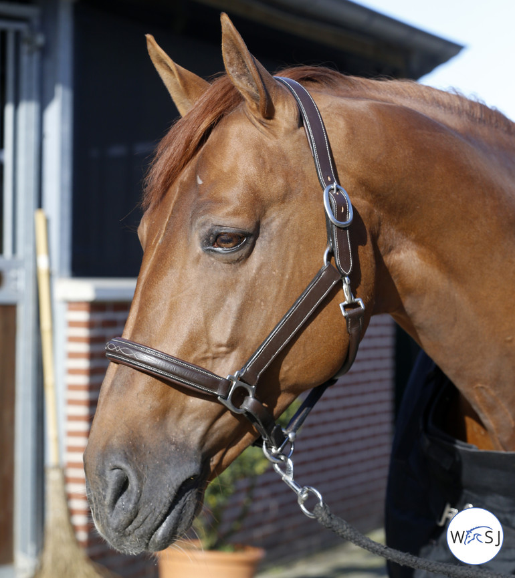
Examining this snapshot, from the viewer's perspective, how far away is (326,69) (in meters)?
2.02

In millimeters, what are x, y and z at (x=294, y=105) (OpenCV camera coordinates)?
(98, -488, 1736)

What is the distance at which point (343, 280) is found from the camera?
1.70m

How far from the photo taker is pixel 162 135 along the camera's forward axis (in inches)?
190

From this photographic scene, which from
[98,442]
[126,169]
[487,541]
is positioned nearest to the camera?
[98,442]

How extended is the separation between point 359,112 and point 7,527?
3.52m

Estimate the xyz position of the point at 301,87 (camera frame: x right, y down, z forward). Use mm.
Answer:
(123, -555, 1807)

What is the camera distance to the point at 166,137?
1819mm

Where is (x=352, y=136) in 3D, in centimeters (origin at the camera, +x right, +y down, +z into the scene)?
(26, -41, 177)

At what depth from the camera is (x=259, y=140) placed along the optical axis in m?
1.71

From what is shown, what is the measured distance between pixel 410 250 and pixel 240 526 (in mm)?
3237

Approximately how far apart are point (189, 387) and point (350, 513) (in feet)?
15.8

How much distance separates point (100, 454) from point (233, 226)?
65cm

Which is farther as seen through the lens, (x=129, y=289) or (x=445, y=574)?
(x=129, y=289)

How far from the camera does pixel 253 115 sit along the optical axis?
5.65 feet

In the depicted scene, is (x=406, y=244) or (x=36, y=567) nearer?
(x=406, y=244)

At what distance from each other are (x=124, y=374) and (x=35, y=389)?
2.76 m

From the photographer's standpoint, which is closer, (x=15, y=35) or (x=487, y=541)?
(x=487, y=541)

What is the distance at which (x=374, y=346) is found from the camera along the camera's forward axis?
6.32 metres

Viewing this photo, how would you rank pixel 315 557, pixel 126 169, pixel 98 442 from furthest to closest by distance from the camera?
pixel 315 557 → pixel 126 169 → pixel 98 442

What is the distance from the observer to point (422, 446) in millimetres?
2102

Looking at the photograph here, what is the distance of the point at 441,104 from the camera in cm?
208

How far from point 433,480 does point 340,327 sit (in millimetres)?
704
